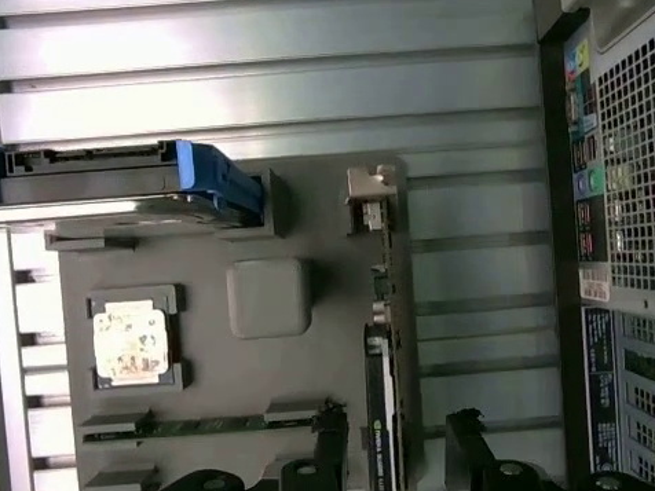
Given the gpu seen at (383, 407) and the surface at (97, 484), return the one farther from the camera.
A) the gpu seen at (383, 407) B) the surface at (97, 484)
B) the surface at (97, 484)

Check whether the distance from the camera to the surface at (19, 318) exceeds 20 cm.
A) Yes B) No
A) Yes

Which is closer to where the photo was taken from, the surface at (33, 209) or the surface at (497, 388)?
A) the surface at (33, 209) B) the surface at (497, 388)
A) the surface at (33, 209)

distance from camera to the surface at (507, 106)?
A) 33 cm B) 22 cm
A) 33 cm

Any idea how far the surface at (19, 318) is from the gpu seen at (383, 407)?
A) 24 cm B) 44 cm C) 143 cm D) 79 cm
A) 24 cm

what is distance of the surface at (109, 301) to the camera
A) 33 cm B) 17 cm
A) 33 cm

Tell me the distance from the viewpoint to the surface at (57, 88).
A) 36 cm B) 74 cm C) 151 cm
A) 36 cm

